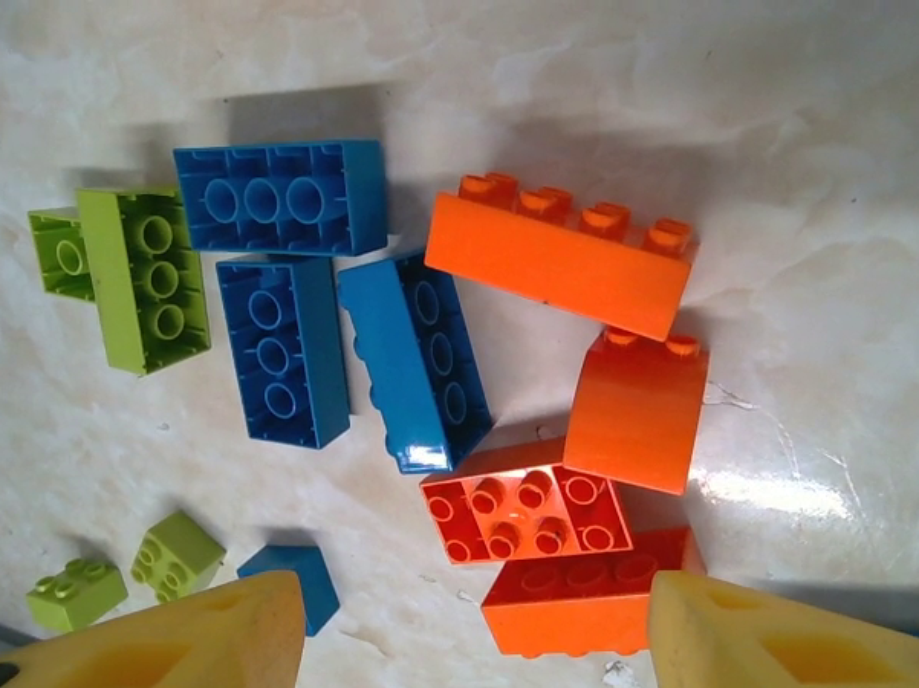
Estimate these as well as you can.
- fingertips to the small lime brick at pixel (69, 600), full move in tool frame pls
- 21 cm left, then 16 cm down, then 15 cm forward
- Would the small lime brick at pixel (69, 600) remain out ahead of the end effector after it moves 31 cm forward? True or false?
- false
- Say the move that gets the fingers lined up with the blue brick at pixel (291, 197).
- 5 cm left, then 4 cm up
